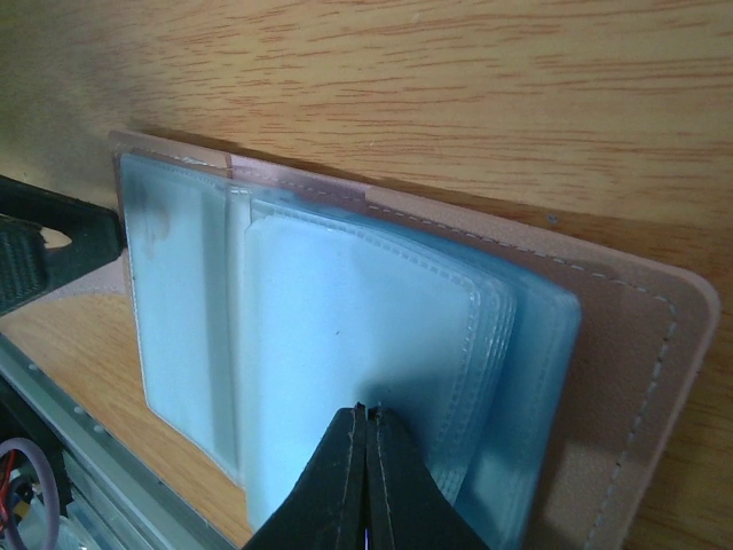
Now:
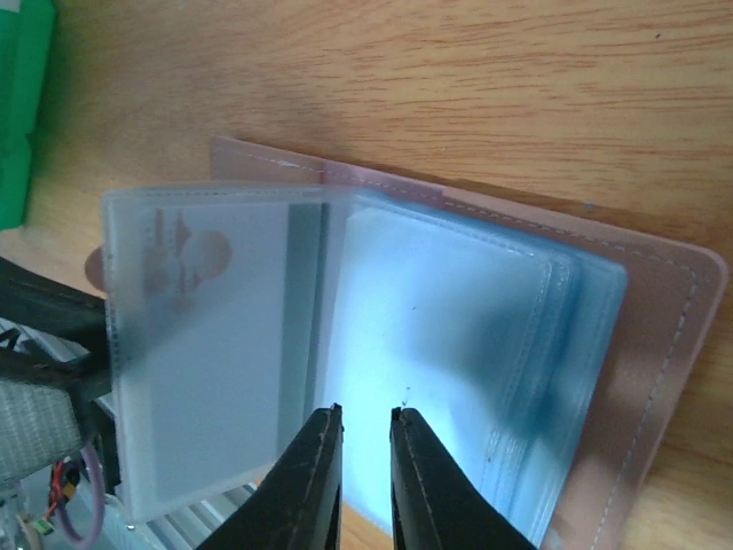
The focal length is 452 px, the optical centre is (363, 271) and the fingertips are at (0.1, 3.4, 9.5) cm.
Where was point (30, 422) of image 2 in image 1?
out of view
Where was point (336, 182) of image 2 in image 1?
[246, 182]
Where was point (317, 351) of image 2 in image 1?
[237, 387]
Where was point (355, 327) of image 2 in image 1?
[272, 358]
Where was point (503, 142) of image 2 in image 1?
[444, 135]
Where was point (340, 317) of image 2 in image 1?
[253, 348]
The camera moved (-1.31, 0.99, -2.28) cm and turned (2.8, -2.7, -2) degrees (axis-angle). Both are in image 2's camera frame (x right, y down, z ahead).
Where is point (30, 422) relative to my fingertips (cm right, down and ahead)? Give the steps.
Match in image 1: out of view, so can't triangulate
Depth by eye ~ 8.0 cm
Right of the camera = (x - centre x) * depth / focal length = (30 - 363) * 8.0 / 452 = -5.9 cm
Down from the camera = (y - centre y) * depth / focal length = (422 - 271) * 8.0 / 452 = 2.7 cm
From the fingertips = (right, down, depth) - fingertips = (-5.9, 2.7, 8.0) - (0.1, 3.4, 9.5) = (-6.0, -0.7, -1.5) cm
If I closed now, would that point be between the fingertips? no
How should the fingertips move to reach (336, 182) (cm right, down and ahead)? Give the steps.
Match in image 1: (246, 182)
Lens distortion: small
With the camera's turn undone = (246, 182) rotated by (-2.8, 2.7, 2) degrees = (272, 202)
Parallax in x = 272 - 336 = -64 px
Pixels from centre = 272 - 363 = -91 px
Depth = (focal length * move right - pixels from centre * move ahead) / parallax = (452 * (-1.31) - (-91) * (-2.28)) / (-64) = (-592.12 - 207.48) / (-64) = -799.6 / (-64) = 12.5 cm
Right of the camera = (x - centre x) * depth / focal length = (336 - 363) * 12.5 / 452 = -0.7 cm
Down from the camera = (y - centre y) * depth / focal length = (182 - 271) * 12.5 / 452 = -2.5 cm
From the fingertips = (right, down, depth) - fingertips = (-0.7, -2.5, 12.5) - (0.1, 3.4, 9.5) = (-0.8, -5.9, 3.0) cm
If I closed now, would that point be between the fingertips? no
